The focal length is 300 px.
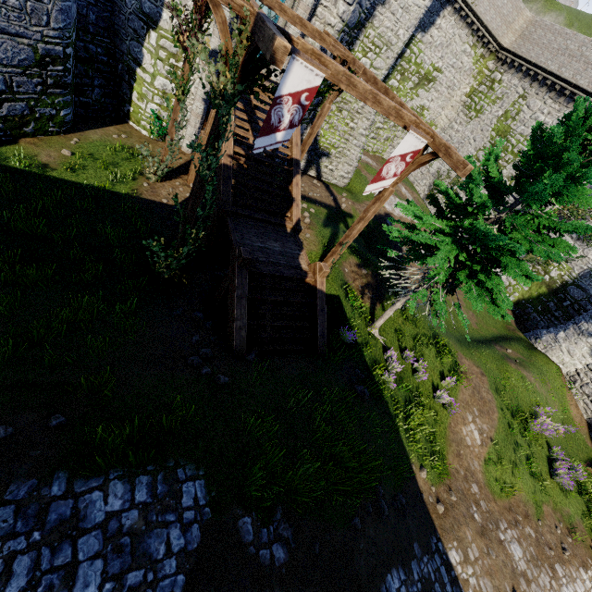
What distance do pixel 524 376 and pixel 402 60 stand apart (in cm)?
2786

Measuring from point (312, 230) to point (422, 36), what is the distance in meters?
24.2

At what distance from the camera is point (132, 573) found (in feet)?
12.3

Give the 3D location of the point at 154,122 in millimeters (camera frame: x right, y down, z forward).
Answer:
(-6978, -8524, 14547)

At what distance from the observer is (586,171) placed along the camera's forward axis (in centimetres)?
720

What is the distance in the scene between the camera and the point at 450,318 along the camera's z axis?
19.8 meters

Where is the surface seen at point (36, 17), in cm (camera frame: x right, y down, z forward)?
(-805, -866, 919)

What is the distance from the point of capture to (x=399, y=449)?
938 centimetres

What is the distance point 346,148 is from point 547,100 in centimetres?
1864

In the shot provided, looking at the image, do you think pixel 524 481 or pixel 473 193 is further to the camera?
pixel 524 481

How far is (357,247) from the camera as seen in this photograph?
17469 mm

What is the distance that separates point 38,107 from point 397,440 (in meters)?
17.2

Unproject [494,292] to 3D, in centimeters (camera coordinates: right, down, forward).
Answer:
(630, -10, 940)

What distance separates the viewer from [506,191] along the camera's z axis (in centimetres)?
962

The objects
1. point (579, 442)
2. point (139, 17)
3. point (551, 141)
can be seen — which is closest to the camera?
point (551, 141)

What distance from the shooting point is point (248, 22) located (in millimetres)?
5371

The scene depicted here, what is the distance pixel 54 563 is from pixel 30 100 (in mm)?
13971

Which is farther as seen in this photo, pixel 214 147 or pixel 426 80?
pixel 426 80

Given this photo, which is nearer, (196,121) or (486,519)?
(486,519)

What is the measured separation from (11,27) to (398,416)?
17275mm

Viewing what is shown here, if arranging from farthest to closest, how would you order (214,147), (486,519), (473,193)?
(486,519), (473,193), (214,147)

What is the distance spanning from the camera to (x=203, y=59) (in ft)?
18.4

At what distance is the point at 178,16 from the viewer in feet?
31.2
